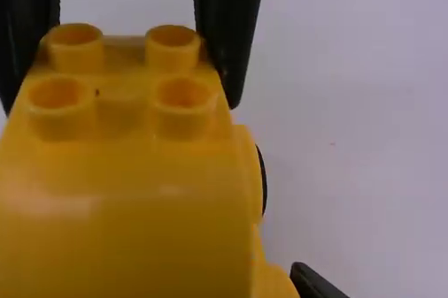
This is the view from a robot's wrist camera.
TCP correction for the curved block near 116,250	Left 0.3 inches; up 1.7 inches.
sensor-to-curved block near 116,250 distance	1.7 inches.
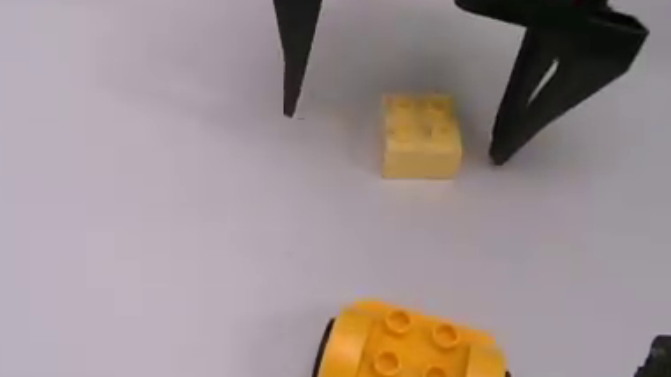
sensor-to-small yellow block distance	11.8 inches.
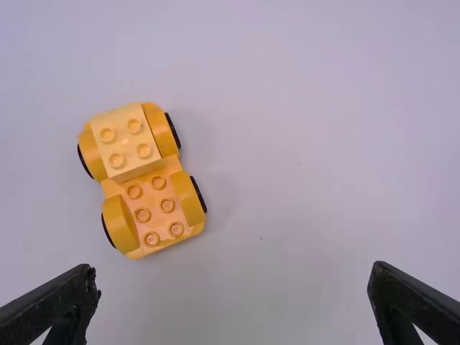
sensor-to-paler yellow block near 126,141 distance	6.4 inches.
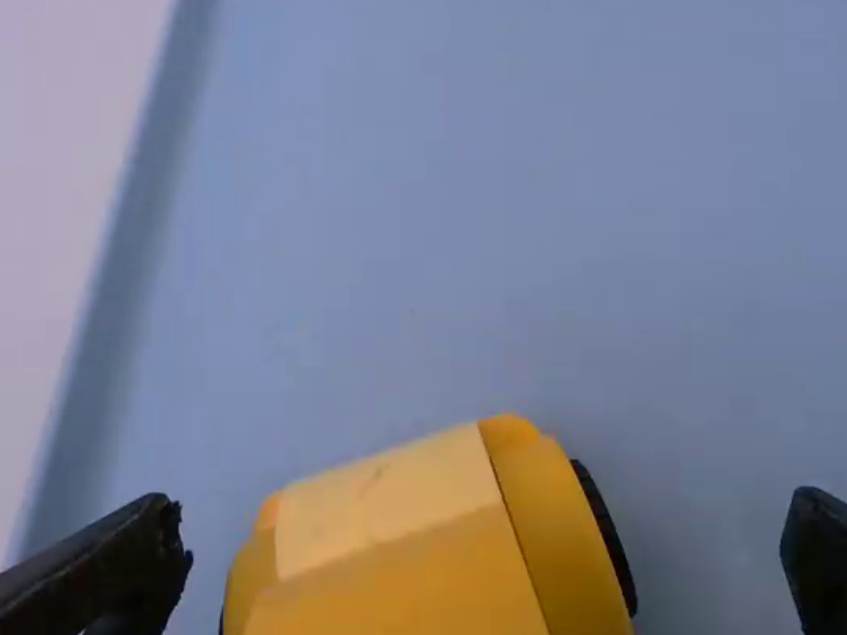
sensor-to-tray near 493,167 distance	6.1 inches.
